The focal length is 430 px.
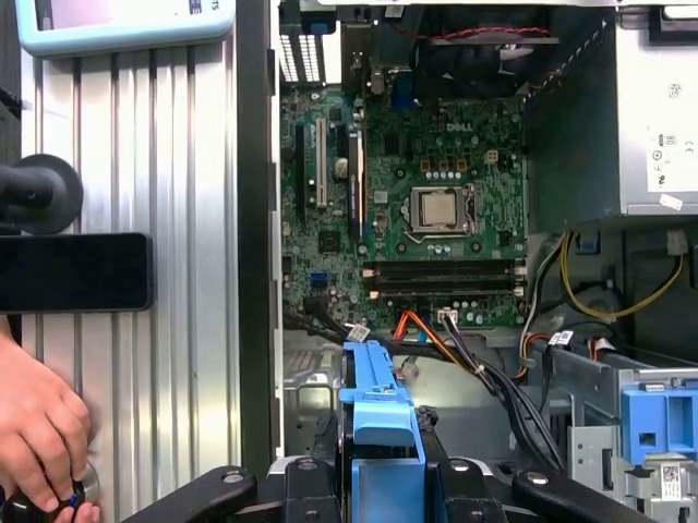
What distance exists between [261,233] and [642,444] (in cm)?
28.6

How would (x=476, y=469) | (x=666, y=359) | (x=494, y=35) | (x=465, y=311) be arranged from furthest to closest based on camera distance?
(x=465, y=311)
(x=666, y=359)
(x=494, y=35)
(x=476, y=469)

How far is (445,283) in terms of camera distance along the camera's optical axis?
1.389 ft

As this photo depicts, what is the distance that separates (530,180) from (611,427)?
250 mm

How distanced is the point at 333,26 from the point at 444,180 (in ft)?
0.61

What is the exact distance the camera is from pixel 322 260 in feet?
1.40

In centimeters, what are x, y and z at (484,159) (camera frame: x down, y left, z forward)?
(-10.8, -13.7, 43.3)

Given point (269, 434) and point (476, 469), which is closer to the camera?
point (476, 469)

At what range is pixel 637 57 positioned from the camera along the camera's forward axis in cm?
29.4

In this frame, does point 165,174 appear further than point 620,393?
Yes

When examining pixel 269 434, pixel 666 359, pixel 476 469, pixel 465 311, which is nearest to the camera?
pixel 476 469

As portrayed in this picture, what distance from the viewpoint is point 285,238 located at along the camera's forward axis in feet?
1.41

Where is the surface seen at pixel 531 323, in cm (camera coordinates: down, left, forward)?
(5.5, -17.9, 42.1)

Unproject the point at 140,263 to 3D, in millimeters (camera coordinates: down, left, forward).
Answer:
(-3, 210, 430)

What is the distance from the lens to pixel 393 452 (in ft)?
0.41

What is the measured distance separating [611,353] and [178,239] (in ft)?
1.39

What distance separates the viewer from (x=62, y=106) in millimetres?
448

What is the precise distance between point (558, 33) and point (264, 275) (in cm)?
28.3

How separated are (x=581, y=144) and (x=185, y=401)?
43.7 cm

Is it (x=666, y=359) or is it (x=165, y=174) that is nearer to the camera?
(x=666, y=359)

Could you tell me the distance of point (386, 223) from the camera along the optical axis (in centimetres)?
43.0

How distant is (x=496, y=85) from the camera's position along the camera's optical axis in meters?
0.36

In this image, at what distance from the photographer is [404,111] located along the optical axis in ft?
1.43
